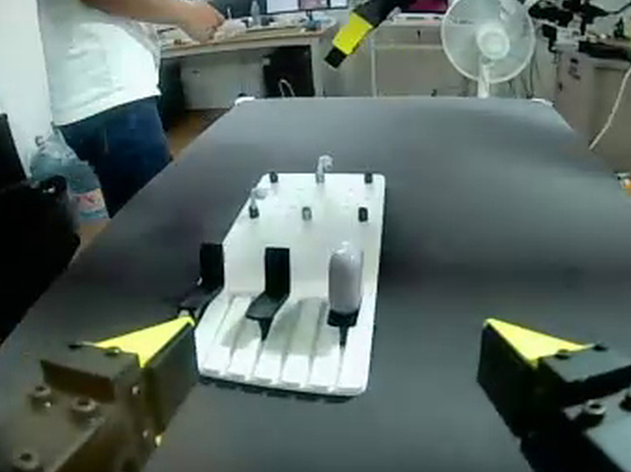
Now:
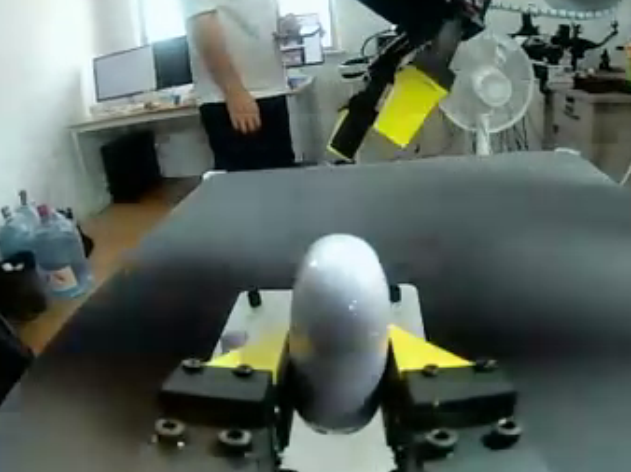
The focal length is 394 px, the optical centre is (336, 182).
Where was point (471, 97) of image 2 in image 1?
[474, 49]
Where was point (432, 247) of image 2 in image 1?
[404, 157]
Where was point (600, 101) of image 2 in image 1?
[601, 66]
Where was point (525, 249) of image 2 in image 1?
[473, 164]
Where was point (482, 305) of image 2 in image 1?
[429, 193]
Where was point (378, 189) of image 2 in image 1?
[374, 116]
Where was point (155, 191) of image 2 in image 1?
[183, 122]
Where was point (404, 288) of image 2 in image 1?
[376, 178]
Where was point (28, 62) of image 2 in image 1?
hidden
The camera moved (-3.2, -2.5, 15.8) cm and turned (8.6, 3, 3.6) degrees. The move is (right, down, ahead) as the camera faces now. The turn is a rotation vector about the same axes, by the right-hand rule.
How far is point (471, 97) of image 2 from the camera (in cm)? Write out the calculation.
Same point in image 1: (474, 49)
Lens distortion: too large to triangulate
Depth ≈ 112.7 cm
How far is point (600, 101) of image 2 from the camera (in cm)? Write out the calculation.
Same point in image 1: (601, 66)
Lens distortion: too large to triangulate
Depth ≈ 121.2 cm
